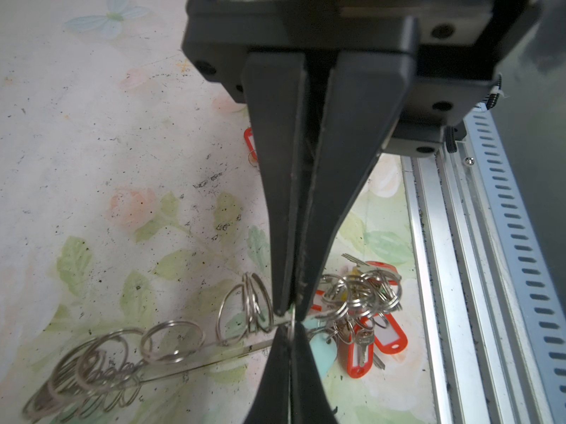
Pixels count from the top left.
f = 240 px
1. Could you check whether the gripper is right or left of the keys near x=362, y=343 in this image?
Left.
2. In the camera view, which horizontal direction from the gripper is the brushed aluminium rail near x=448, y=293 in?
Right.
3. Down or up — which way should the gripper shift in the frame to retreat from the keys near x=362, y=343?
Up.
